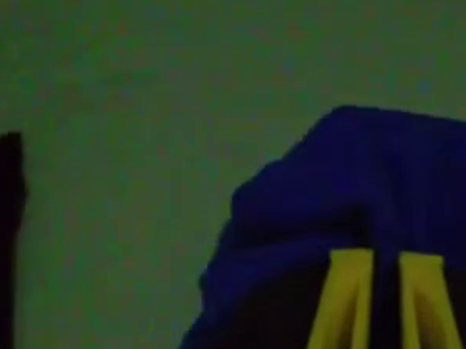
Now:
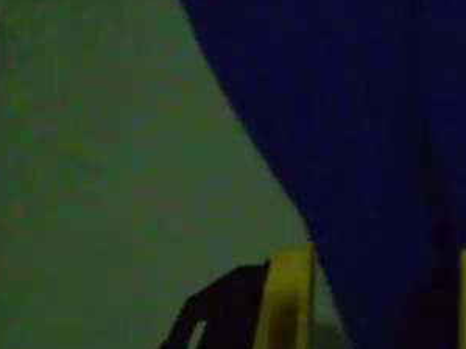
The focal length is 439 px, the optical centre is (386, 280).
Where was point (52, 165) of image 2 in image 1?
[119, 346]
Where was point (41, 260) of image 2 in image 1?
out of view
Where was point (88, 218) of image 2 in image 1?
out of view
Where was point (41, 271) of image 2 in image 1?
out of view
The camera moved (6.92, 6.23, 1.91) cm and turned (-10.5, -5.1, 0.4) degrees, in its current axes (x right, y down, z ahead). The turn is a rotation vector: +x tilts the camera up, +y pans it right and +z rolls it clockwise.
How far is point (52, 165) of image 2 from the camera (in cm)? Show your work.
Match in image 1: (119, 346)
Lens distortion: too large to triangulate
Depth ~ 20.6 cm
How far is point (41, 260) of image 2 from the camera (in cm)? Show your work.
Match in image 1: out of view, so can't triangulate
Depth ~ 19.5 cm
